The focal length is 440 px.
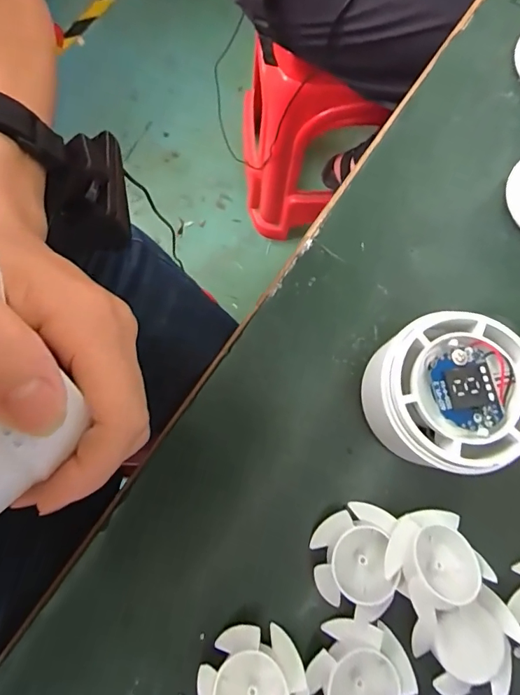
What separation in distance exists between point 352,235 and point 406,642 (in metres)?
0.183

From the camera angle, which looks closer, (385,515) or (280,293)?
(385,515)

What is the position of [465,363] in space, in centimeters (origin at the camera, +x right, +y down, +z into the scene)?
(7.7, 0.4, 16.5)

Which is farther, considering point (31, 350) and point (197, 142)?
point (197, 142)

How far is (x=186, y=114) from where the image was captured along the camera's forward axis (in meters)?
1.062

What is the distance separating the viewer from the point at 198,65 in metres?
1.092

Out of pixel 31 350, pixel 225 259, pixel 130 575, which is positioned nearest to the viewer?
pixel 31 350

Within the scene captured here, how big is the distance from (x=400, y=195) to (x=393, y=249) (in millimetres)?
31

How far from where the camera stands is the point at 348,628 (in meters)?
0.189

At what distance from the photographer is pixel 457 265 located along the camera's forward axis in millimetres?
222

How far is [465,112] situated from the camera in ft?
0.779

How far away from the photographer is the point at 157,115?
1058 millimetres

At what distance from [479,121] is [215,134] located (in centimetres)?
95.0

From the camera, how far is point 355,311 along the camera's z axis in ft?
0.724

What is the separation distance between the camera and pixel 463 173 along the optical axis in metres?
0.231

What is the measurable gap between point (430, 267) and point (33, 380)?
0.610 feet

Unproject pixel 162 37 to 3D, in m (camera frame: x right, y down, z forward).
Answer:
(-0.256, -0.842, 1.110)

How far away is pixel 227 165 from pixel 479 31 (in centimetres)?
86.8

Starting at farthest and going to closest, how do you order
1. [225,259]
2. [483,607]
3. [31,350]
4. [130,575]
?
1. [225,259]
2. [130,575]
3. [483,607]
4. [31,350]

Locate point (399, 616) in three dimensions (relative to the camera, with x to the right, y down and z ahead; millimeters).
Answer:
(60, 110, 199)

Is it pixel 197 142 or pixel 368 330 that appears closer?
pixel 368 330

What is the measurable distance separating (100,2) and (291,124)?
0.873m

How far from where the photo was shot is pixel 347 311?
22.1 centimetres
